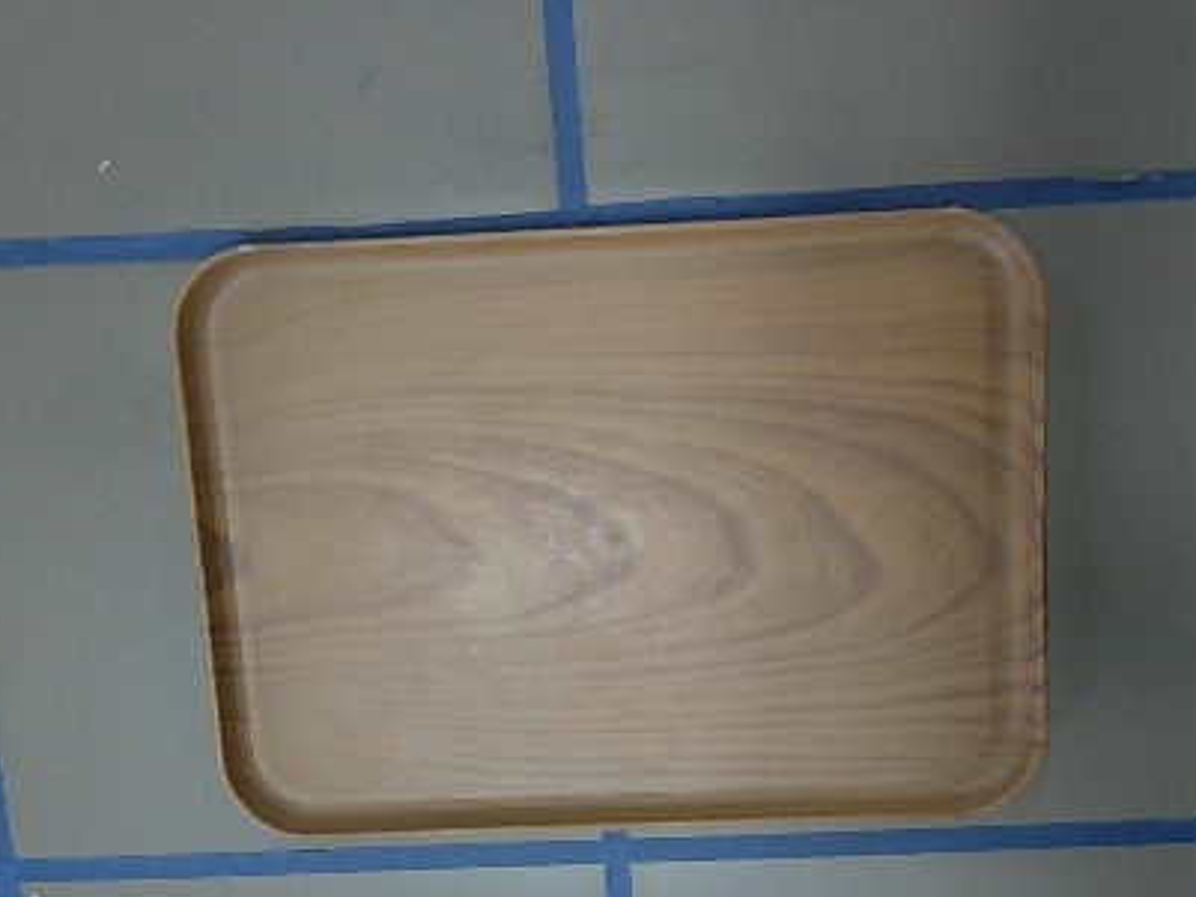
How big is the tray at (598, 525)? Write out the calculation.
Physical span: about 31.0 cm
Opposite edges: (200, 537), (1038, 509)
Span in pixels = sqrt((1038 - 200)^2 + (537 - 509)^2) = 838 px
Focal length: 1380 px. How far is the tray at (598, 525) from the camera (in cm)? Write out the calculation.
Depth = focal length * physical span / span in pixels = 1380 * 31.0 / 838 = 51.1 cm
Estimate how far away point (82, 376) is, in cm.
51.2
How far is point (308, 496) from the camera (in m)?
0.515
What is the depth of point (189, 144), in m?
0.496
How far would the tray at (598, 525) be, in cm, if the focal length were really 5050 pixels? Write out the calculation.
Depth = focal length * physical span / span in pixels = 5050 * 31.0 / 838 = 186.8 cm
